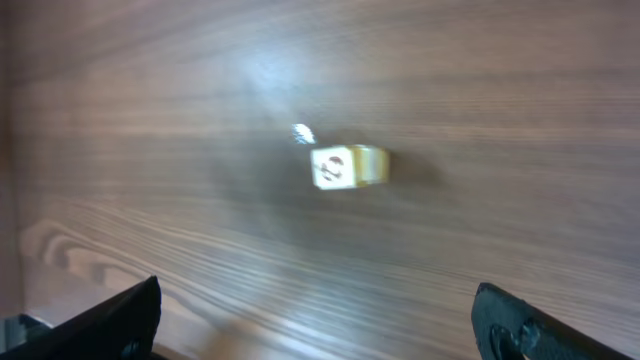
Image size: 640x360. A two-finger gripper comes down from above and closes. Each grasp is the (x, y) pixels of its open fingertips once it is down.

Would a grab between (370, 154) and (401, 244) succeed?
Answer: No

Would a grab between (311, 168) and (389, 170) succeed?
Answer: Yes

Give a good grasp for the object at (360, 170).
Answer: [[331, 126], [365, 210]]

